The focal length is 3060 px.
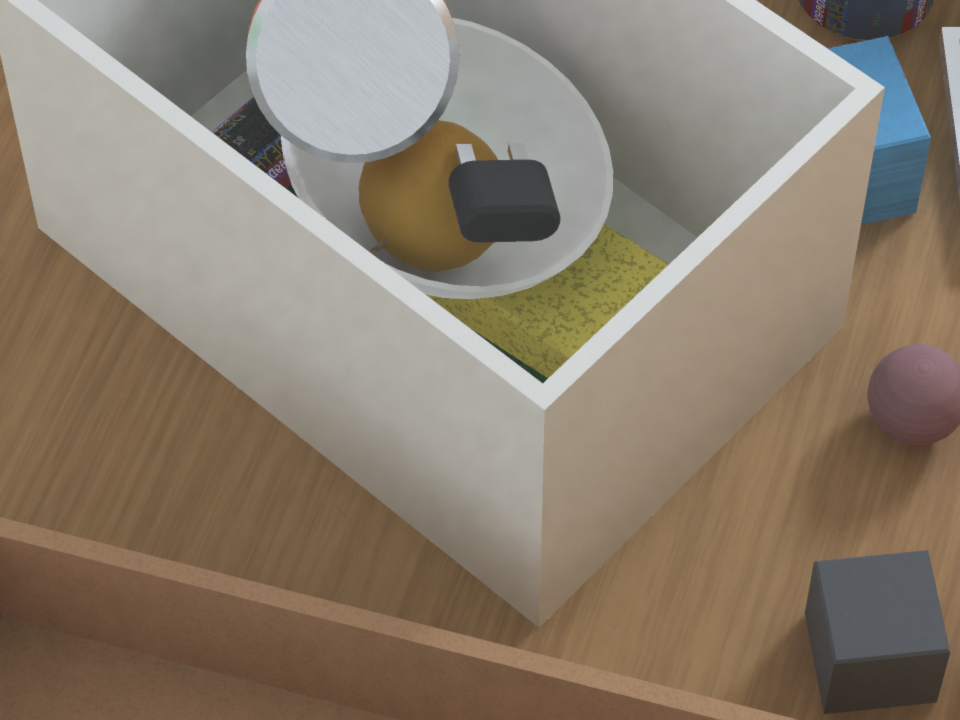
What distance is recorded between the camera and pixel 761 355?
4.183 feet

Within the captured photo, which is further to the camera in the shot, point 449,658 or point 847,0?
point 847,0

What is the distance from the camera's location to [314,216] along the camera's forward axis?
116.4 cm

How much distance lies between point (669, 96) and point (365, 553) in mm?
232

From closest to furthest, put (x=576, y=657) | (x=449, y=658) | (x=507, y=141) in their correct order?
1. (x=449, y=658)
2. (x=576, y=657)
3. (x=507, y=141)

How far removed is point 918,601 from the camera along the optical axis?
1.213 metres

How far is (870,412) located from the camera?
4.316ft

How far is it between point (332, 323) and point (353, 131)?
79 mm

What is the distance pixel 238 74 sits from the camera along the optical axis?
1411 millimetres

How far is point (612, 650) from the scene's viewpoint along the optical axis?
125.4 cm

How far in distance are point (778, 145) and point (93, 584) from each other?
33.2 cm

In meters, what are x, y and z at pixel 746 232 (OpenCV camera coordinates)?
(0.102, -0.049, 1.172)

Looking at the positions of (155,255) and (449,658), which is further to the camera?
(155,255)

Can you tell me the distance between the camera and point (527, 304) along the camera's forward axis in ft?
4.264

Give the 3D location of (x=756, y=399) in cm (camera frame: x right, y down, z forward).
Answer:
(11.8, 1.7, 130.5)

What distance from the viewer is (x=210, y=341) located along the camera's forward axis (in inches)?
51.62

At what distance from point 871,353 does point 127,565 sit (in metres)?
0.348
